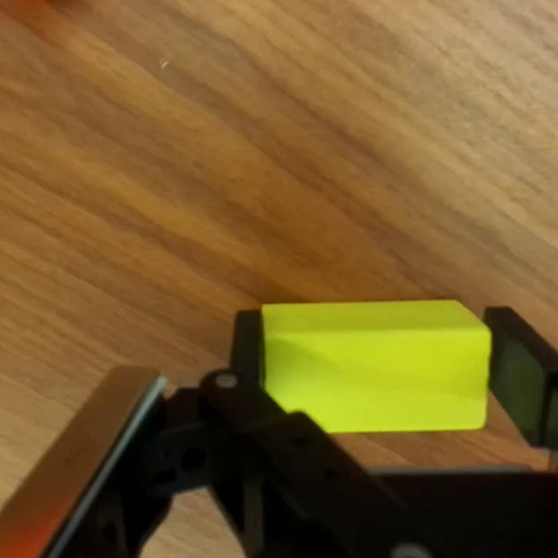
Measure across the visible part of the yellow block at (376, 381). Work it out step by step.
Real size ≈ 3.7 cm
Edge pixels: (375, 302), (377, 431)
Apparent size = √((377 − 375)² + (431 − 302)²) = 129 px
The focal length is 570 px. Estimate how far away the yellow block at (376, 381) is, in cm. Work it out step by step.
Distance = focal length × real size ÷ apparent size = 570 × 3.7 ÷ 129 = 16.3 cm
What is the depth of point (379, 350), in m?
0.15
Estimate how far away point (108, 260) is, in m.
0.17
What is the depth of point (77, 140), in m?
0.16
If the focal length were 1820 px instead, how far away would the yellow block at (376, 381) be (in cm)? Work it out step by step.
Distance = focal length × real size ÷ apparent size = 1820 × 3.7 ÷ 129 = 52.2 cm
